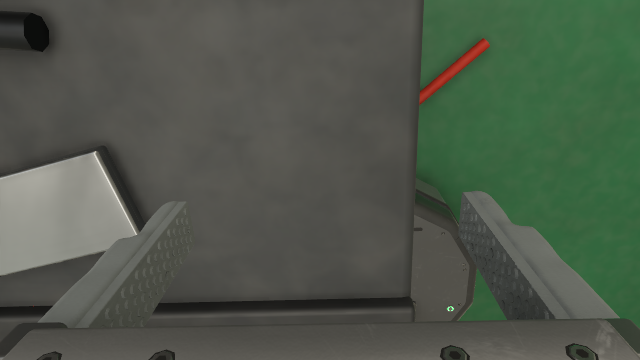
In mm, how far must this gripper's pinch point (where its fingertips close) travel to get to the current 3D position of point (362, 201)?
144

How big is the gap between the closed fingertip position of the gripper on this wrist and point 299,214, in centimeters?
14.8

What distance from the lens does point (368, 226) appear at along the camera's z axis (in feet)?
1.02

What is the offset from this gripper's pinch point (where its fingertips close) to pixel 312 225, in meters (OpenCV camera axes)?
(-0.008, 0.021, 0.150)

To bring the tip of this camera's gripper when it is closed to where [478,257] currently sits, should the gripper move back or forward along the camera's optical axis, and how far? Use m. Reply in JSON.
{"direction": "back", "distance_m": 0.025}

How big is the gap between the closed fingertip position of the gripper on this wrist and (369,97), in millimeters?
136

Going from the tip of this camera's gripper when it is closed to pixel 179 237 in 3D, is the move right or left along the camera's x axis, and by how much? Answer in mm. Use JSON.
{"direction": "left", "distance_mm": 56}

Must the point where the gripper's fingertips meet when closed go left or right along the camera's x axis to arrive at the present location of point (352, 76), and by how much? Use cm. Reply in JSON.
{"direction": "right", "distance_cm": 2.1}

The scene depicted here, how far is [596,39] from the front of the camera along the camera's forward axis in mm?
1051

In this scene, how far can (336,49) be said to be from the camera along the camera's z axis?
261mm

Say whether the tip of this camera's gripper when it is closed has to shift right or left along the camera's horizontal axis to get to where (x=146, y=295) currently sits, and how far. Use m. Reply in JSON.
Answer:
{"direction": "left", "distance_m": 0.056}

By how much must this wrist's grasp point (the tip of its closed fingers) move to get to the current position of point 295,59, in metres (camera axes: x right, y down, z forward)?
(-0.018, -0.097, 0.102)

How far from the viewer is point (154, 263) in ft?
0.43

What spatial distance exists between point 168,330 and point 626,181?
1489mm

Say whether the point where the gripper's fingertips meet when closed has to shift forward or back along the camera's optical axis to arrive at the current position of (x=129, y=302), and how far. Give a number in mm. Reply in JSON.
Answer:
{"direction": "back", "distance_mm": 50}

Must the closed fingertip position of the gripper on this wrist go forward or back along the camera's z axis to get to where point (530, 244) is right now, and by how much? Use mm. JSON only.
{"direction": "back", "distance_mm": 46}

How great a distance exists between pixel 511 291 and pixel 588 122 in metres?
1.27

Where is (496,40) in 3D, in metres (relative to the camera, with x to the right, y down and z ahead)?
(0.477, -0.377, 1.059)

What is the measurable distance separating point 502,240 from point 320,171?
0.18 metres

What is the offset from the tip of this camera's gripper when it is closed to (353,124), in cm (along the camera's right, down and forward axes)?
(2.2, -5.5, 11.8)
